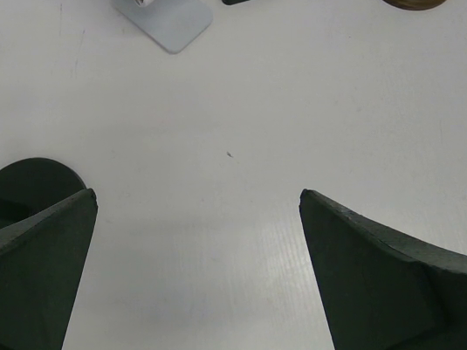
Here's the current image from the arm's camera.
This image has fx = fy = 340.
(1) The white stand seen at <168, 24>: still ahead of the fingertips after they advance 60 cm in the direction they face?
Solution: No.
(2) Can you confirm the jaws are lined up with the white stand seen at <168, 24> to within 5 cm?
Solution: No.
